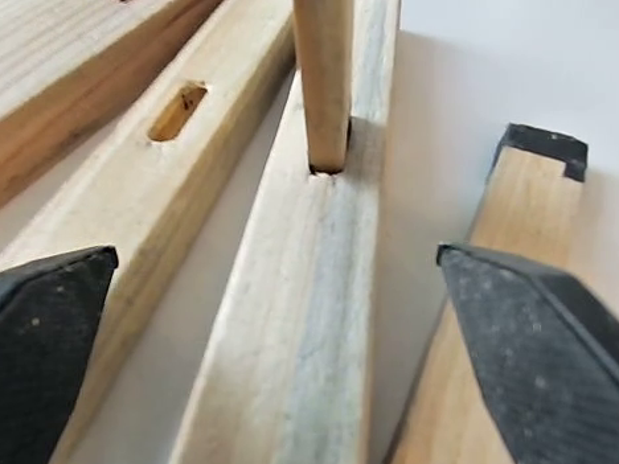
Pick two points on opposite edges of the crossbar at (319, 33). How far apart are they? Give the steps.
Physical size ≈ 1.1 cm
Opposite edges: (294, 33), (352, 33)
Apparent size = 352 - 294 = 58 px
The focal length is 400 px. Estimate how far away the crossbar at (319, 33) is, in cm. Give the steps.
Distance from the camera = focal length · physical size / apparent size = 400 · 1.1 / 58 = 7.6 cm
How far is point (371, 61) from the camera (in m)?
0.140
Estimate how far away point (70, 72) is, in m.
0.134
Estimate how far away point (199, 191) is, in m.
0.123
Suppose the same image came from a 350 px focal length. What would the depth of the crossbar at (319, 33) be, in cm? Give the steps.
Distance from the camera = focal length · physical size / apparent size = 350 · 1.1 / 58 = 6.6 cm
